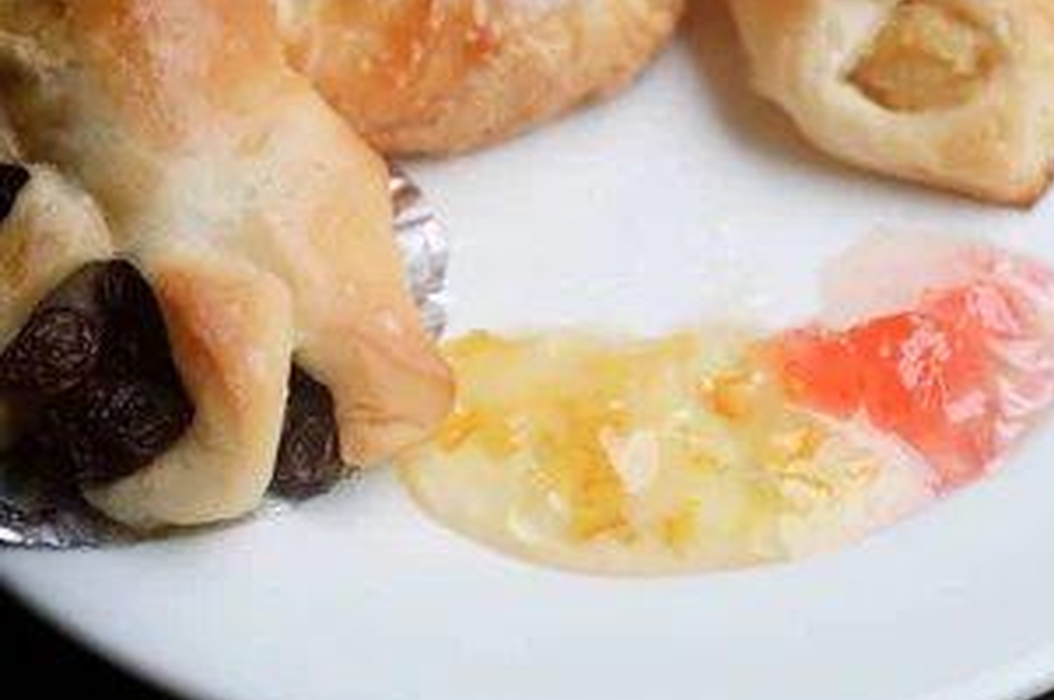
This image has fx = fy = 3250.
Length of the yellow jam smear located at (646, 456), in mm? A rough figure will do. about 70 mm
Find the depth of the yellow jam smear located at (646, 456). In mm, please. A rough figure will do. about 432 mm
